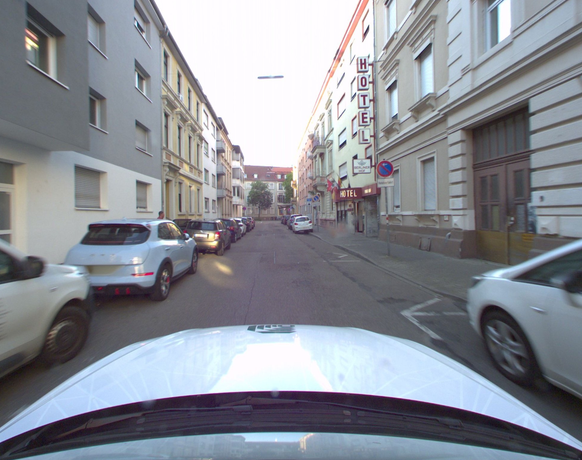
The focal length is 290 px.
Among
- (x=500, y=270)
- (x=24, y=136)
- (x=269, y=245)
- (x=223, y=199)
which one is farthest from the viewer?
(x=223, y=199)

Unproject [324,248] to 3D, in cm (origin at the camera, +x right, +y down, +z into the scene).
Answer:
(153, 85, 1393)

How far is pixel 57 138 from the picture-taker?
607 centimetres

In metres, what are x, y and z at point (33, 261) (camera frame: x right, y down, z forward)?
(-2.47, 0.30, 2.60)

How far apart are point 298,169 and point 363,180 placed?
39.2 meters

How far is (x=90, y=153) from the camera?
28.6ft

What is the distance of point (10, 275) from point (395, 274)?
7.66 metres

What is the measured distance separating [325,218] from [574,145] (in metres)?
24.8

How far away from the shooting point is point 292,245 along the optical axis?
51.4ft

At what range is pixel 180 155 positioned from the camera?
63.1 feet

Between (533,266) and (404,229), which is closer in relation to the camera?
(533,266)

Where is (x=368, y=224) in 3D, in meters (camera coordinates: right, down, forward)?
(4.83, -0.37, 18.82)

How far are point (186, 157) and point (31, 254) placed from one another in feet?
61.9

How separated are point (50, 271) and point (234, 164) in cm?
4481

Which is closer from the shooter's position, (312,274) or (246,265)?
(312,274)

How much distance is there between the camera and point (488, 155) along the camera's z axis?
8662 mm

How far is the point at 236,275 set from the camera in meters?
7.61

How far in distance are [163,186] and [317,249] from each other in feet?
29.3

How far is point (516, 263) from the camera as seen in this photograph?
2.89m

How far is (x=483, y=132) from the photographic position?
29.5 feet

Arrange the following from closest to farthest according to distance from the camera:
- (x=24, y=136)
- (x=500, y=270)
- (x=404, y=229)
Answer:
(x=500, y=270)
(x=24, y=136)
(x=404, y=229)

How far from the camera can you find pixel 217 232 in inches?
459
